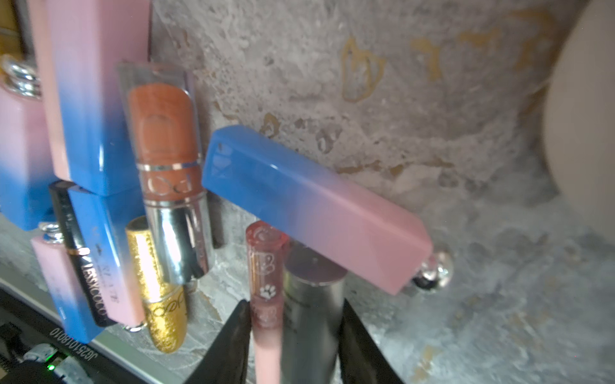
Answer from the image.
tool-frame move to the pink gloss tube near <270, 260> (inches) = left 0.4, up 1.3, back 0.2
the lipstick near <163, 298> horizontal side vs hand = left
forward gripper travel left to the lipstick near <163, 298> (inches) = 0.2
